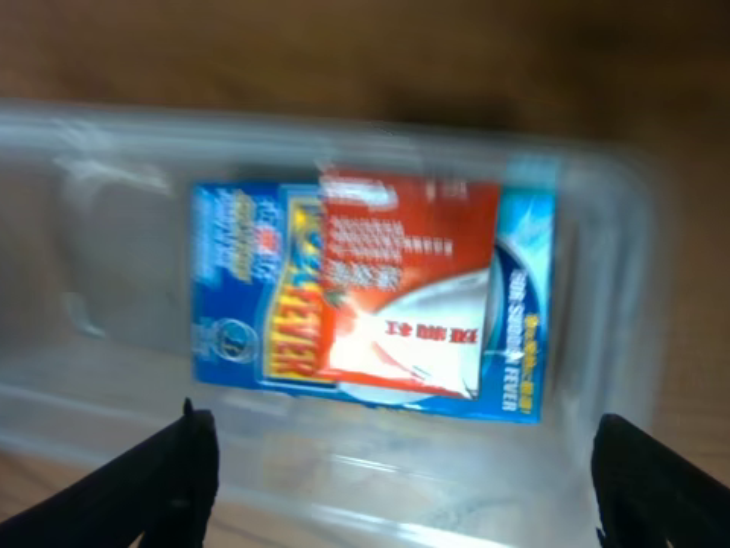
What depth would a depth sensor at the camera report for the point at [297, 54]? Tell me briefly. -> The point at [297, 54] sits about 10.1 inches away.
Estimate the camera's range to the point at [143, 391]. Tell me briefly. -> Looks like 12.1 inches.
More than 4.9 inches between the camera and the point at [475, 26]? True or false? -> true
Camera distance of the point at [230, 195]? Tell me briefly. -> The point at [230, 195] sits about 9.4 inches away.
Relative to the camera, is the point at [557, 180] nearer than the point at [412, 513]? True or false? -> true
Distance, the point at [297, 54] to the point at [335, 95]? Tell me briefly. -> Looks like 1.2 inches.
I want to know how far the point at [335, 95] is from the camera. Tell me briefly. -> Close to 10.0 inches.
